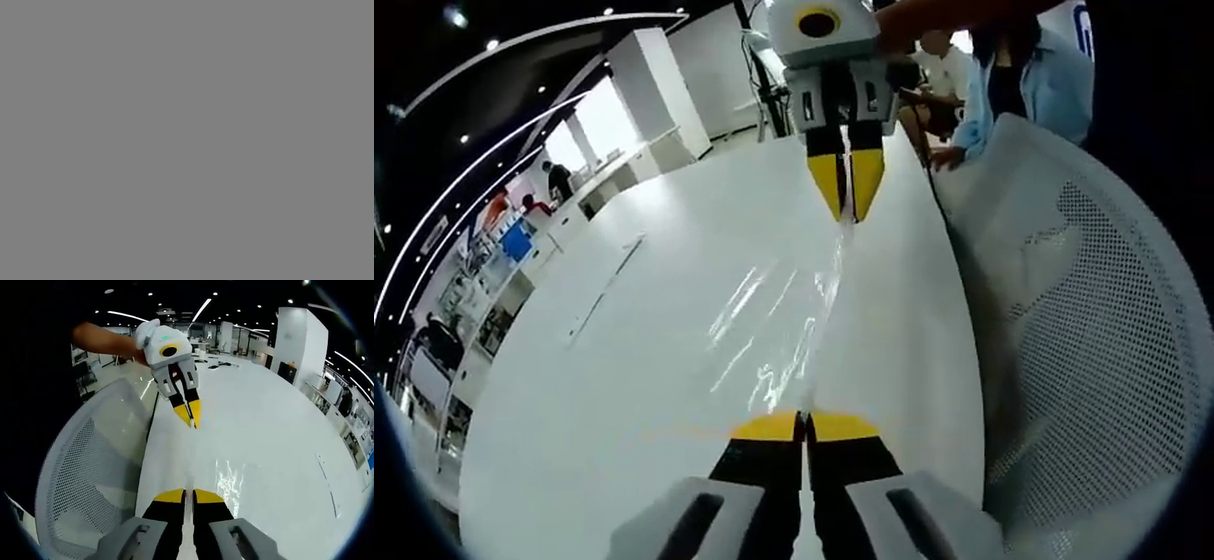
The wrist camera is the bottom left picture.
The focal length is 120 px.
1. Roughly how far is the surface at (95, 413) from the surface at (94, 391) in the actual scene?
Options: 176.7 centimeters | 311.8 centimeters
311.8 centimeters
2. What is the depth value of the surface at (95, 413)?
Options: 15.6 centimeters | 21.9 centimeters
21.9 centimeters
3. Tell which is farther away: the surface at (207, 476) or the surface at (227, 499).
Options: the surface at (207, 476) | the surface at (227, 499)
the surface at (207, 476)
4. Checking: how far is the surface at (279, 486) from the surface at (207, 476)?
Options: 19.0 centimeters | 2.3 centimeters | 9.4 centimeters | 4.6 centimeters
19.0 centimeters
